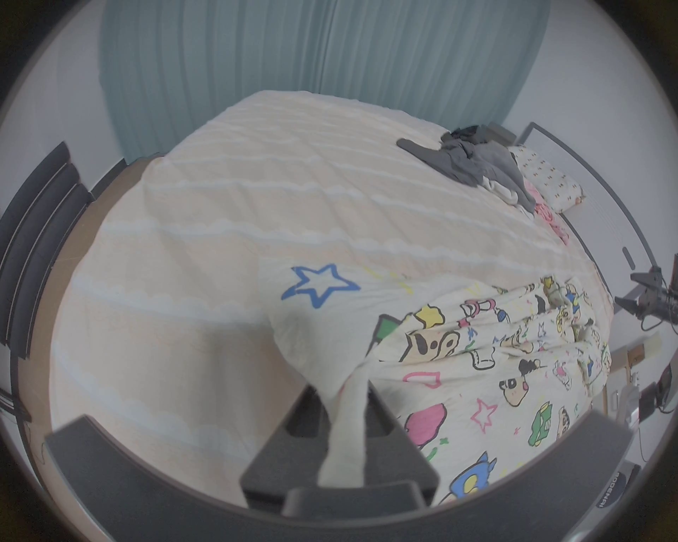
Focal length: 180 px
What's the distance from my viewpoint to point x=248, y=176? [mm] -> 196 millimetres
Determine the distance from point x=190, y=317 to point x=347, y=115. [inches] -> 25.3 inches
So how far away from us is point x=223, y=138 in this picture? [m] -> 0.264 metres
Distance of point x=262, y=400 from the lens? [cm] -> 8.5 centimetres
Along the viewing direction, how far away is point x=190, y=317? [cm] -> 10.2 centimetres
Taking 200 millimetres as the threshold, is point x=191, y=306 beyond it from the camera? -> no
